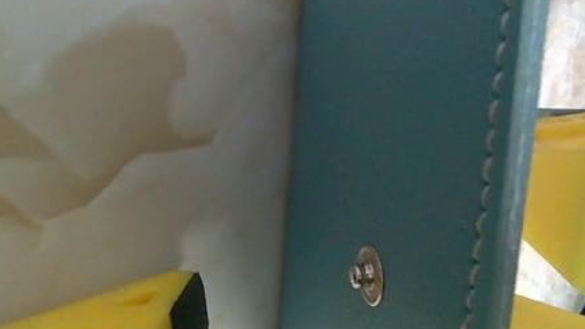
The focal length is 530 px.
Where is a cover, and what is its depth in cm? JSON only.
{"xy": [413, 116], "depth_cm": 8.0}
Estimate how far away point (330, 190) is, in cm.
10.6
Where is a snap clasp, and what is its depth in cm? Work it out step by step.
Pixel: (365, 275)
Edges: (367, 247), (367, 304)
Apparent size = 304 - 247 = 57 px
Physical size ≈ 1.0 cm
Distance = focal length * physical size / apparent size = 530 * 1.0 / 57 = 9.3 cm
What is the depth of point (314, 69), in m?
0.11
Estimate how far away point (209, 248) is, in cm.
10.9
